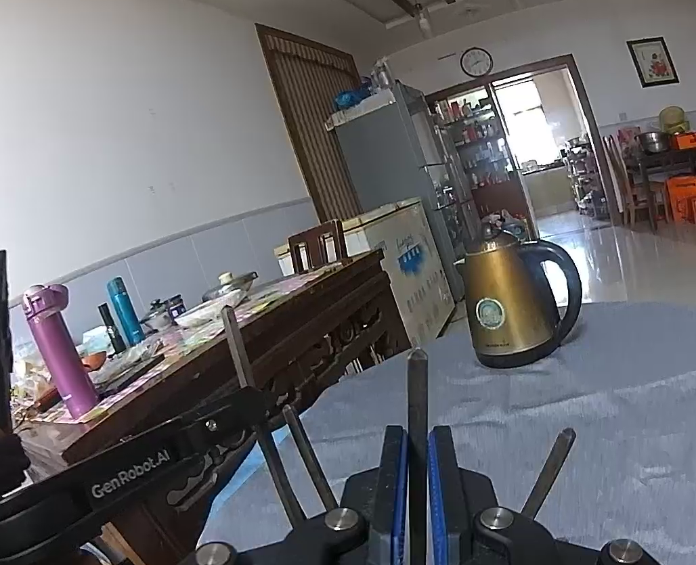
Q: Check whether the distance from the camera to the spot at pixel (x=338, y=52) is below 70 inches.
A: nope
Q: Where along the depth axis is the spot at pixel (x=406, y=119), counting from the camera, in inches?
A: 115.4 inches
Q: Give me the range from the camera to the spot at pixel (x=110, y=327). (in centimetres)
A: 112.8 centimetres
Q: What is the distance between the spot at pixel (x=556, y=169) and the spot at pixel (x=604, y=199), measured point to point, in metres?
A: 0.672 metres
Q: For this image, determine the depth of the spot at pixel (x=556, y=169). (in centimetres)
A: 428.4 centimetres
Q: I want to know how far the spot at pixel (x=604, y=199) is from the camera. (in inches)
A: 155.8 inches
